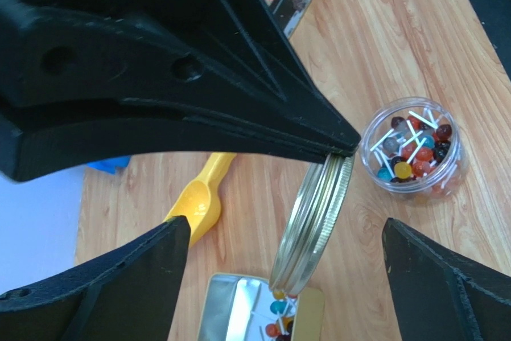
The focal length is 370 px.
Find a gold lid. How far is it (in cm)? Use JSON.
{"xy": [321, 192], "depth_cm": 14.3}
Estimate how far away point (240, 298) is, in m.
0.42
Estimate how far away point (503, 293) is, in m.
0.08
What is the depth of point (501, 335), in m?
0.07
